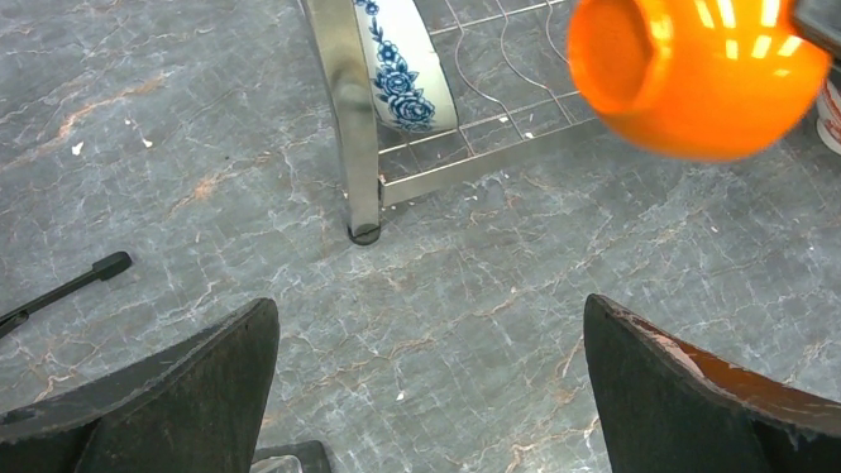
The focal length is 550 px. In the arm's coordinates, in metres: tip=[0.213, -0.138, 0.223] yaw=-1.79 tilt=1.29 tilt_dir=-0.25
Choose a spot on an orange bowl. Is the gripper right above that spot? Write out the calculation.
Orange bowl: at (697, 68)
Going straight down, the gripper lands at: (398, 404)
Gap right in the image ≈ 0.101 m
Gap up in the image ≈ 0.097 m
Image right, in the arm's axes = (cos(yaw), sin(yaw)) = (cos(-1.79), sin(-1.79)) = (-0.217, -0.976)
Image up, in the arm's axes = (-sin(yaw), cos(yaw)) = (0.976, -0.217)
Move = gap right * image right + gap up * image up = 0.101 * (-0.217, -0.976) + 0.097 * (0.976, -0.217) = (0.073, -0.120) m
New position = tip + move = (0.213, -0.138) + (0.073, -0.120) = (0.286, -0.258) m
Length of the move = sqrt(0.073^2 + (-0.120)^2) = 0.140 m
Lined up (within 0.02 m)? 0.140 >= 0.02, so no
